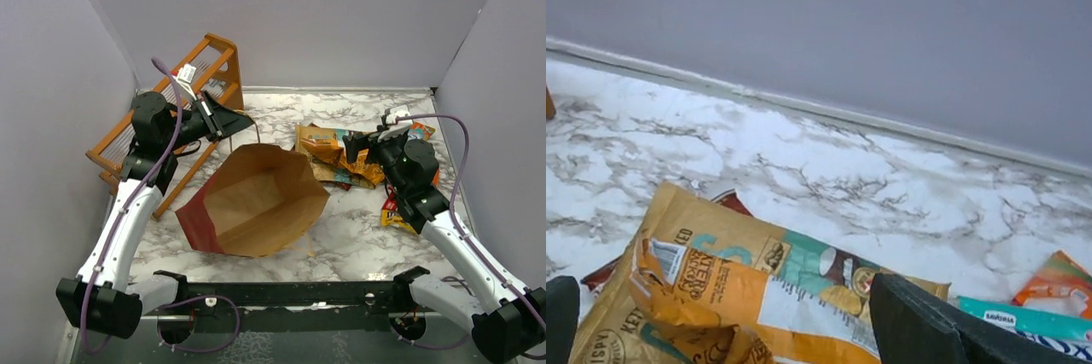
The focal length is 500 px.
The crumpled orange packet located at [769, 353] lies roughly 8.4in from the fingertips.
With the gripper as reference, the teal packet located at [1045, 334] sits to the right.
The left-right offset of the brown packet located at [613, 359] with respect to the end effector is 3.7in to the left.
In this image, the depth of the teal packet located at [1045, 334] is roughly 14.1in.
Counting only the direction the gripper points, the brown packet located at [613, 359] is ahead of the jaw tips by 3.2in.
